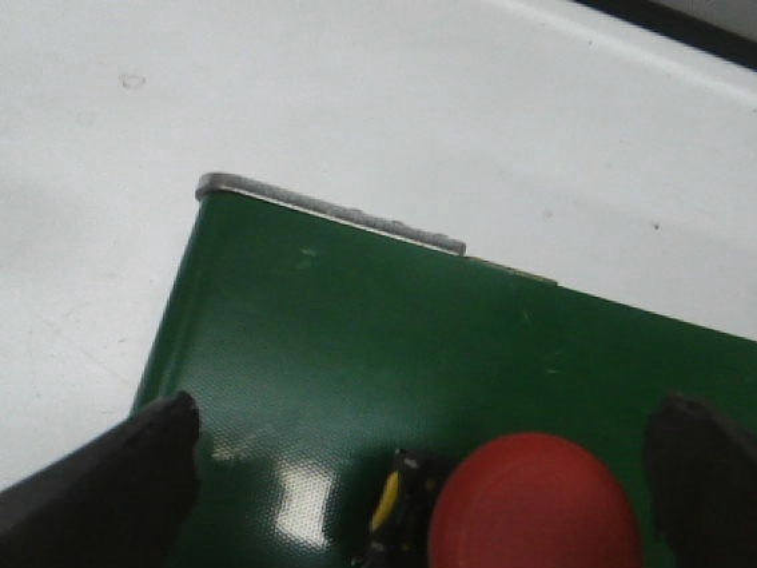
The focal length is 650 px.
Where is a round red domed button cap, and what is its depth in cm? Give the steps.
Pixel: (536, 544)
Endpoints: (430, 537), (638, 537)
Apparent size = 638 - 430 = 208 px
True size: about 3.9 cm
Distance from the camera = focal length * true size / apparent size = 650 * 3.9 / 208 = 12.2 cm
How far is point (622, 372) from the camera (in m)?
0.206
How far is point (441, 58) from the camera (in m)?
0.303
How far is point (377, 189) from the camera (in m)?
0.277
